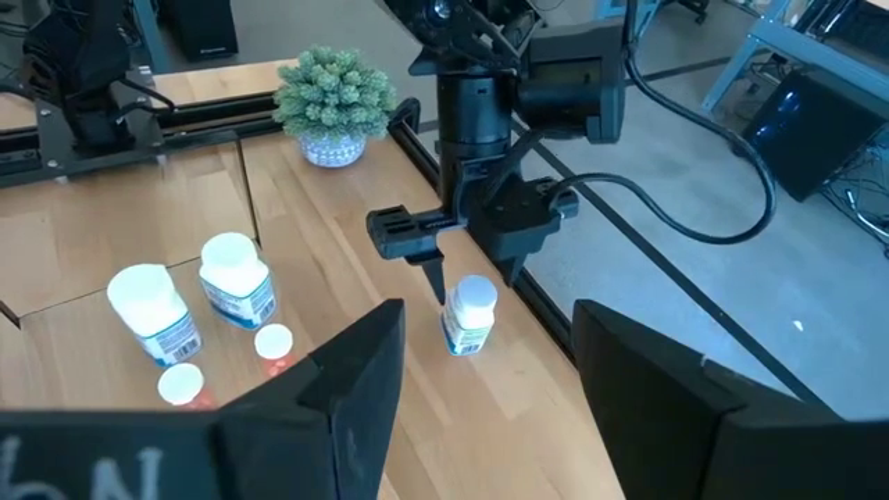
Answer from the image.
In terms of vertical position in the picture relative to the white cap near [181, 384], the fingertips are further up.
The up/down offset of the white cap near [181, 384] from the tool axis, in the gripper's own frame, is 139 mm down.
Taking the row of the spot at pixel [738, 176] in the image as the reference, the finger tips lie below it.
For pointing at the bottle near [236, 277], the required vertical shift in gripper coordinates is down.
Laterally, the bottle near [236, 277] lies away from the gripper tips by 175 mm to the left.
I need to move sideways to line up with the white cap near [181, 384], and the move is 192 mm to the left.
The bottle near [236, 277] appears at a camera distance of 351 mm.
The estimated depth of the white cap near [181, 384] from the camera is 303 mm.
